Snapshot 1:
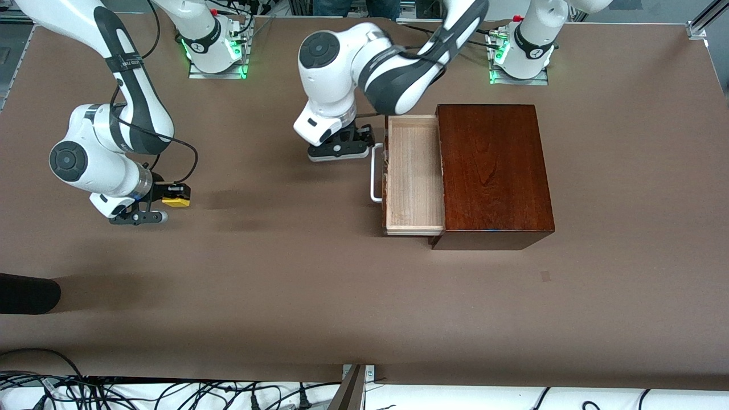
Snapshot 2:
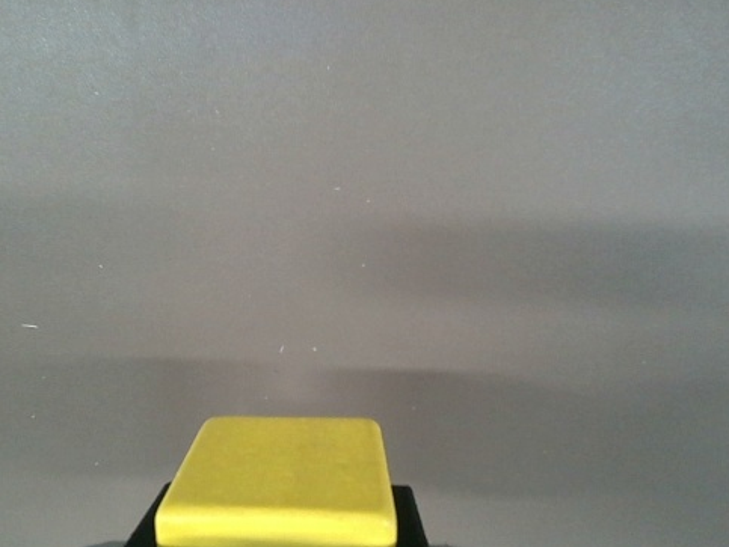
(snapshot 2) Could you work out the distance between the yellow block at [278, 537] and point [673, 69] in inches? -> 8.3
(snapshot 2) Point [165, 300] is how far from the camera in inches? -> 9.4
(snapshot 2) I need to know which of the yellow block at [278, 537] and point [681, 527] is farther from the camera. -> point [681, 527]
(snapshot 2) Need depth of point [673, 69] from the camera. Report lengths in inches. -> 8.7
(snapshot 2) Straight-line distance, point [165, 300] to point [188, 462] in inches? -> 4.5
